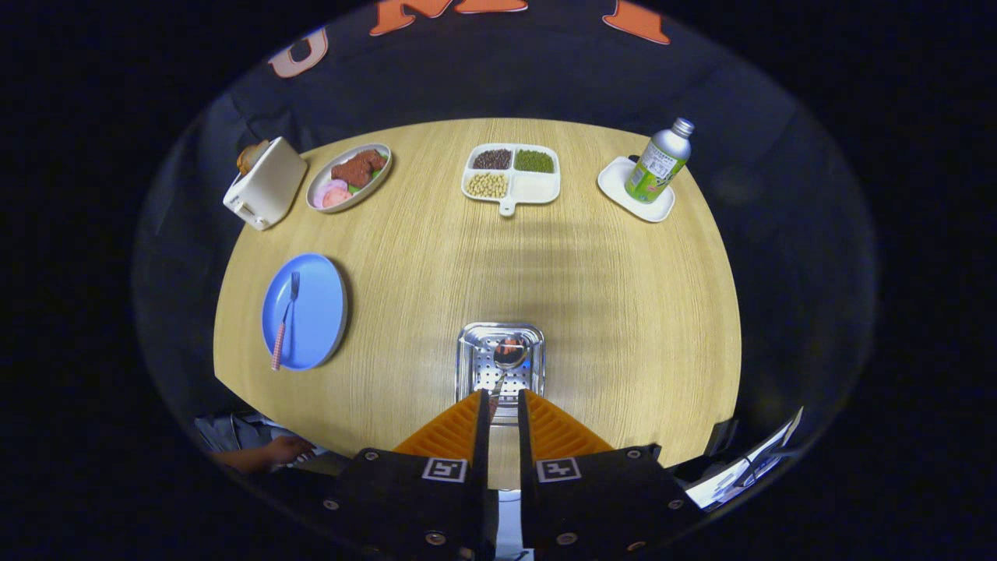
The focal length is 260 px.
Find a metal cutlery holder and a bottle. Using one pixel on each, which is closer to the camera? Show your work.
Metal cutlery holder: at (475, 367), depth ≈ 30.1 cm
Bottle: at (659, 162), depth ≈ 27.0 cm
Compare the depths: 27.0 < 30.1
Closer to the camera: bottle
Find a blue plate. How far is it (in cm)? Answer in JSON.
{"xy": [315, 327], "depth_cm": 32.1}
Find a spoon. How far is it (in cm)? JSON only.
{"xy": [509, 354], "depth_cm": 30.0}
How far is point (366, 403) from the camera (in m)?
0.293
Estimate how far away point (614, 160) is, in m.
0.397
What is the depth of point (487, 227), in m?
0.367
